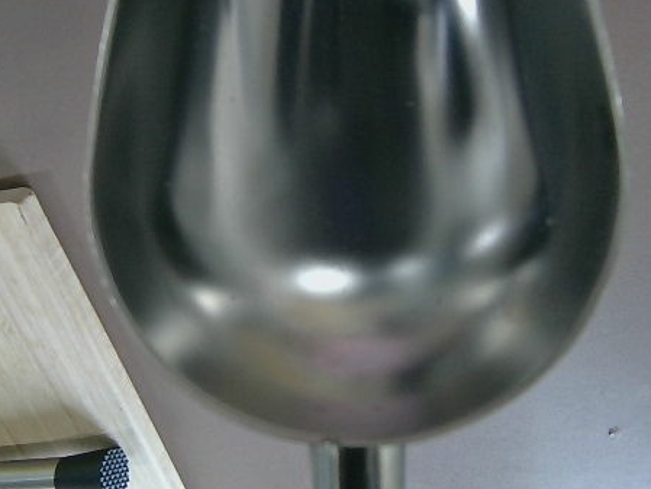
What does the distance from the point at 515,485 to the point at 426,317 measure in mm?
366

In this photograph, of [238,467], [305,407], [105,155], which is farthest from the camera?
[238,467]

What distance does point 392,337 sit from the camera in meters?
0.094

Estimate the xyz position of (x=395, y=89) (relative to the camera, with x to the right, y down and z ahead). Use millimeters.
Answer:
(11, -24, 103)

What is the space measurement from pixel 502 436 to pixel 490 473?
0.112 feet

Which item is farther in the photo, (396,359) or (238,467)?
(238,467)

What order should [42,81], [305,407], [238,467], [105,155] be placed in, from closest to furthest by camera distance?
[305,407] < [105,155] < [42,81] < [238,467]

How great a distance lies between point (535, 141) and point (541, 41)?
30mm

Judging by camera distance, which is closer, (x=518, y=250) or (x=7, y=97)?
(x=518, y=250)

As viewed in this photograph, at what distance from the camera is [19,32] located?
28.6cm

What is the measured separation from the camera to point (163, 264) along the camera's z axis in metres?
0.103

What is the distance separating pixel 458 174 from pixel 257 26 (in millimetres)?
39

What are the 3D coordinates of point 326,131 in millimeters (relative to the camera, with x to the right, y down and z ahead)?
(0, -17, 100)

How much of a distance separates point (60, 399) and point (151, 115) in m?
0.323

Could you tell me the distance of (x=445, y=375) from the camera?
0.095m

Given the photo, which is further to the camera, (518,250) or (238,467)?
(238,467)

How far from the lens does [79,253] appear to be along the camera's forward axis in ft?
1.139

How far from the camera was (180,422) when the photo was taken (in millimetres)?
413

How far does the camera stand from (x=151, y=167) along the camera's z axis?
0.352 ft

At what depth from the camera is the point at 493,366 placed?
10.0 cm

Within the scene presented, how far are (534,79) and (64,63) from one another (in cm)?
23.4

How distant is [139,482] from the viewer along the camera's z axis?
0.421 meters

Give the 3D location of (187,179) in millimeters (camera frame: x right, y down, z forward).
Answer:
(-21, -10, 104)
